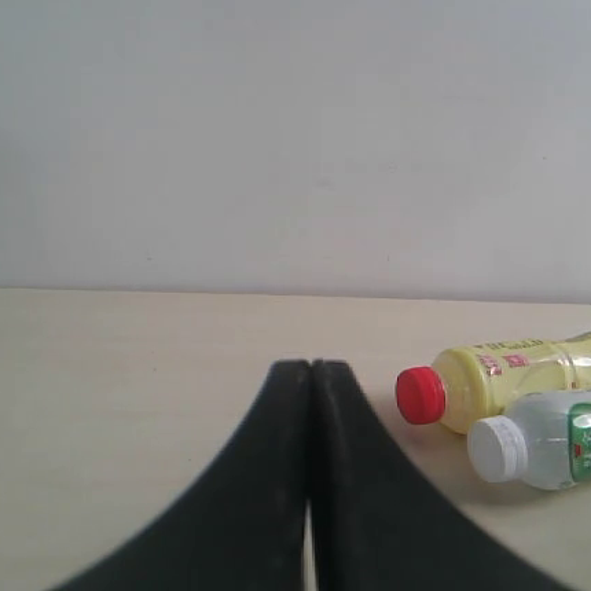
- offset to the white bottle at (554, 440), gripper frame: Right: 155 mm, then down: 207 mm, then forward: 260 mm.
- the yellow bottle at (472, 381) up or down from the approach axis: Down.
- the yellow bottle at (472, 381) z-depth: 489 mm.
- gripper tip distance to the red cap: 389 mm.
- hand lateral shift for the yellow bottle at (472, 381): Right: 116 mm.
